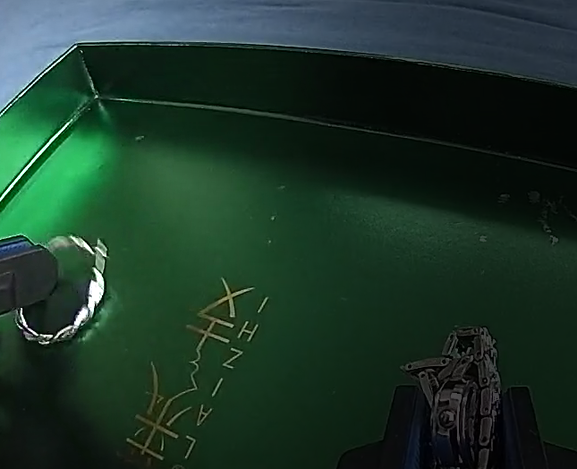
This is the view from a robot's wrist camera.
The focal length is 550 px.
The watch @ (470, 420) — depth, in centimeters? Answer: 9.9
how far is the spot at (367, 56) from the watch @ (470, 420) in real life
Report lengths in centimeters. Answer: 12.6
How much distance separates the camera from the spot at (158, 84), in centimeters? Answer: 24.1
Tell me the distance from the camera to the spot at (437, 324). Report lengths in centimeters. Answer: 14.3
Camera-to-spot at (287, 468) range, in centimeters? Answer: 12.7
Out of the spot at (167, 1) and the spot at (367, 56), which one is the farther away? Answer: spot at (167, 1)
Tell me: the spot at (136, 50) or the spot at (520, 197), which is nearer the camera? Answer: spot at (520, 197)
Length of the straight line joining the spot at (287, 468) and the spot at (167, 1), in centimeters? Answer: 31.6
